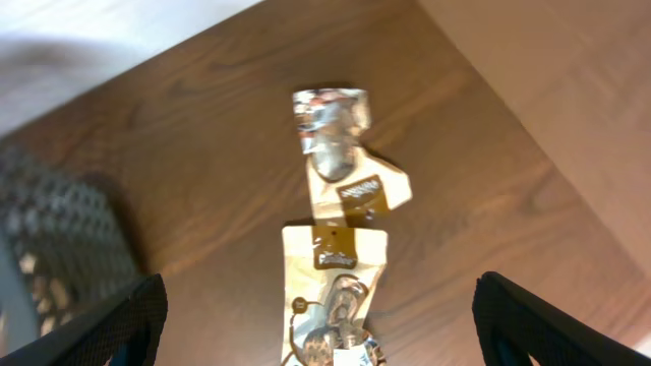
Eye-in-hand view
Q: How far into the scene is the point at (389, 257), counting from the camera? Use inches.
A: It's roughly 19.8 in from the lens.
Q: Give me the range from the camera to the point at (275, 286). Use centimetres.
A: About 49.4 cm from the camera.
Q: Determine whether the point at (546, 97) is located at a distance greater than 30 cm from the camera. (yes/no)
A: yes
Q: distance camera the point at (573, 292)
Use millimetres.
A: 493 mm from the camera.
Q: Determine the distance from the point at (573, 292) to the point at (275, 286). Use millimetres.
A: Around 450 mm.
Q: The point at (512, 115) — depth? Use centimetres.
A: About 56.0 cm.
